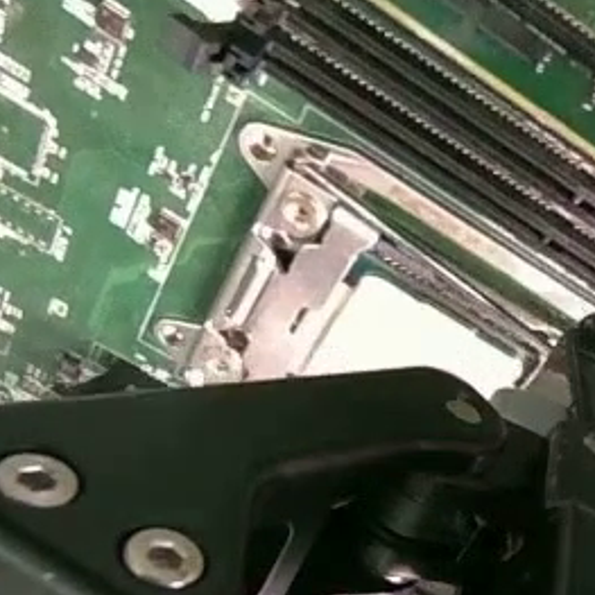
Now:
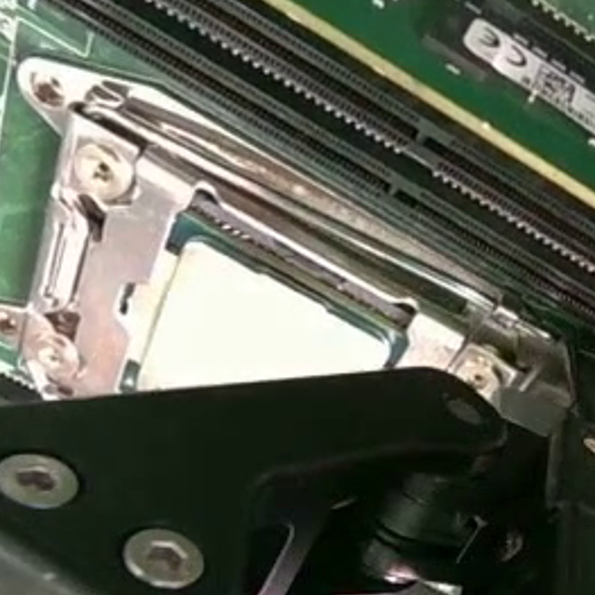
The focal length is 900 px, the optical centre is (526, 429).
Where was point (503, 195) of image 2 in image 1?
out of view
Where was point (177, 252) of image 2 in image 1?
[352, 283]
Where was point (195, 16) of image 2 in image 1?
[402, 98]
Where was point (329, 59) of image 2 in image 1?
[508, 137]
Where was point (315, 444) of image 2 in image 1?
on the gripper
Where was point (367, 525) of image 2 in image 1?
on the gripper
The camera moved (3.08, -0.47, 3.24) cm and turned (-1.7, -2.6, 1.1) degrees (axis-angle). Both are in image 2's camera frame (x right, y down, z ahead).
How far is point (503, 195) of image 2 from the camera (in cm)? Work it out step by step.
In image 1: out of view, so can't triangulate
Depth ≈ 13.5 cm
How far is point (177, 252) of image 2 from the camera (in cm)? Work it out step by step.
In image 1: (352, 283)
Lens distortion: small
Without the rotation = (352, 283) rotated by (1.7, 2.6, -1.1) degrees = (390, 260)
Shift in x = 390 - 177 = 213 px
Pixels from centre = 390 - 526 = -136 px
Depth = (focal length * move right - pixels from centre * move ahead) / shift = (900 * 3.08 - (-136) * 3.24) / 213 = (2772 - (-440.64)) / 213 = 3212.64 / 213 = 15.1 cm
